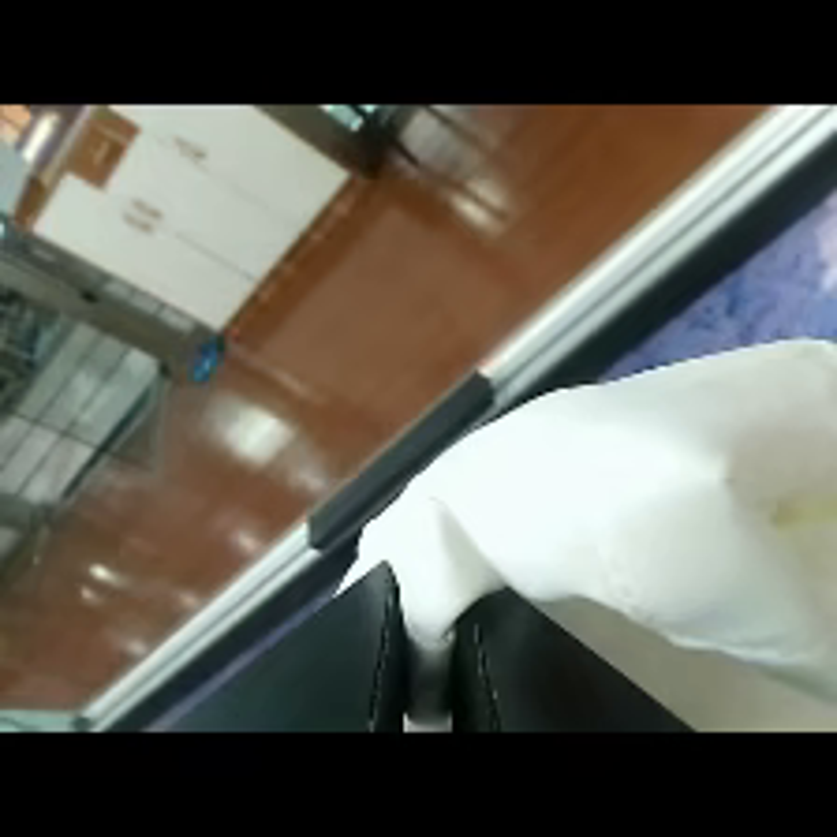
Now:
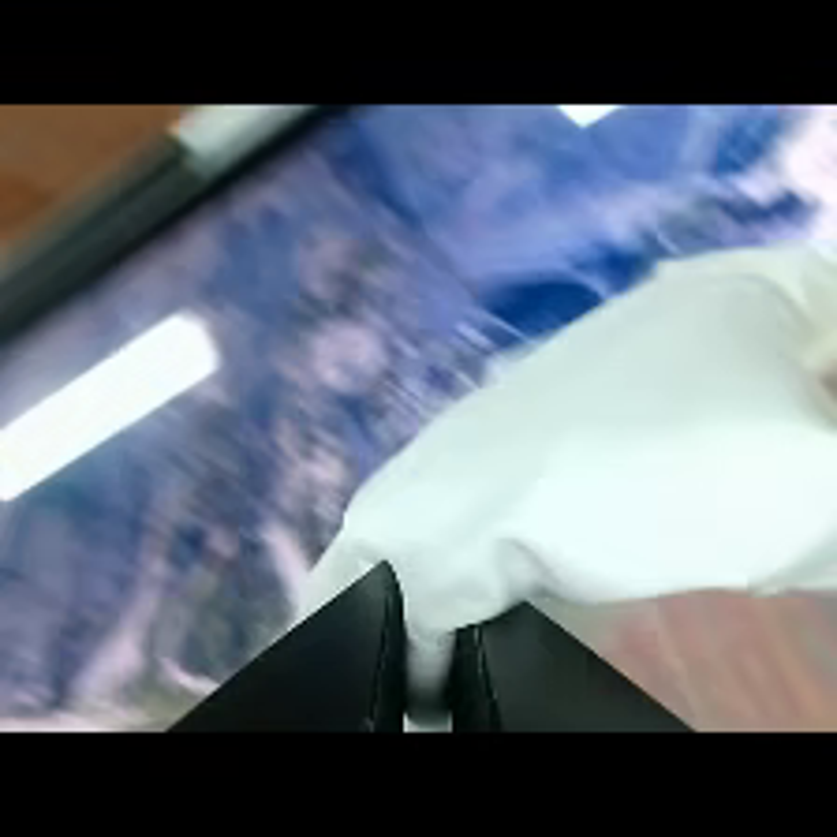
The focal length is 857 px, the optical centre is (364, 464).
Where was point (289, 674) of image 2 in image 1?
on the gripper
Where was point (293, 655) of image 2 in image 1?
on the gripper
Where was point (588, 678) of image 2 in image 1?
on the gripper
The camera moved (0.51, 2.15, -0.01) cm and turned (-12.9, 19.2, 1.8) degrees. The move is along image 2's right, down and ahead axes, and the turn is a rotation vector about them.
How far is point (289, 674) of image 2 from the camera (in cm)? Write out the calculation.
Same point in image 1: it moves with the camera, so can't triangulate
Estimated depth ≈ 11.7 cm
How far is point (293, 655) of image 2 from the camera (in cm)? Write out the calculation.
Same point in image 1: it moves with the camera, so can't triangulate
Estimated depth ≈ 12.3 cm
